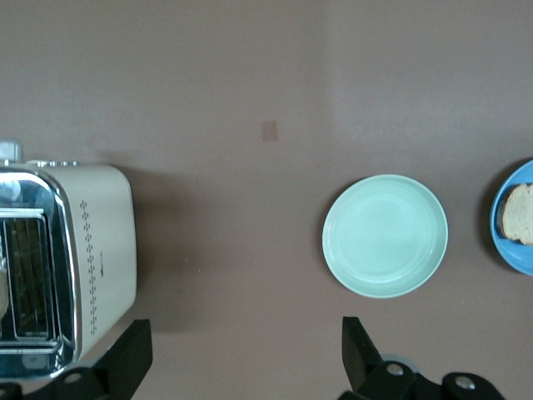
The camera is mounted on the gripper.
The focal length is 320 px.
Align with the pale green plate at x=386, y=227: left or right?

right

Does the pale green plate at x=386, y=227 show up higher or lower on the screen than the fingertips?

higher

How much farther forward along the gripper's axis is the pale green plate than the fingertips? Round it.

0.36 meters

